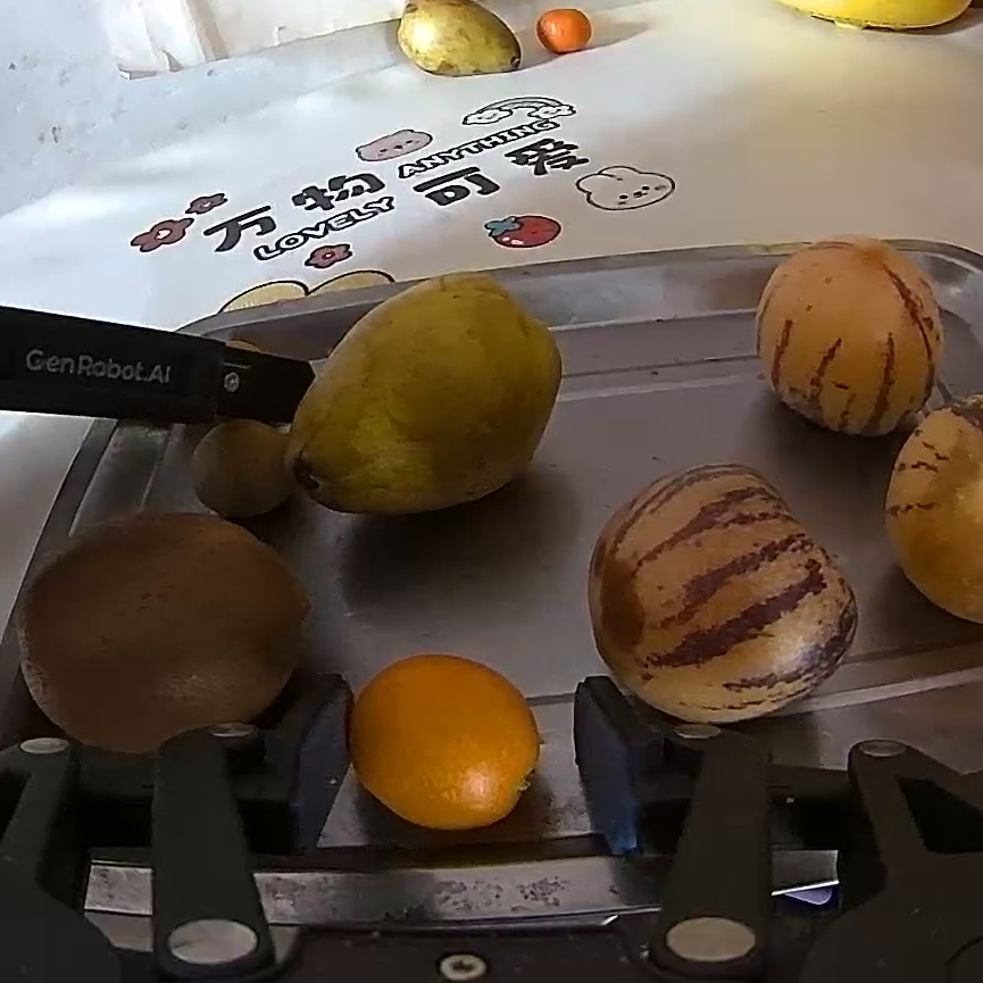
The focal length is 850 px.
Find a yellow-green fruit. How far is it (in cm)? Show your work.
Location: (431, 403)
Edge pixels: (335, 508), (522, 307)
Span in the image = sqrt((522 - 335)**2 + (508 - 307)**2) = 275 px
Actual span ~ 6.5 cm
Depth = focal length * actual span / span in the image = 850 * 6.5 / 275 = 20.1 cm
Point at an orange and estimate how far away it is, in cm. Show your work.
Location: (443, 732)
Edge pixels: (403, 817), (479, 664)
Span in the image = sqrt((479 - 403)**2 + (817 - 664)**2) = 171 px
Actual span ~ 2.8 cm
Depth = focal length * actual span / span in the image = 850 * 2.8 / 171 = 13.9 cm
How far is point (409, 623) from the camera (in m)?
0.199
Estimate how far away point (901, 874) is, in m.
0.060
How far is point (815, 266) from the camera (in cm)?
19.4
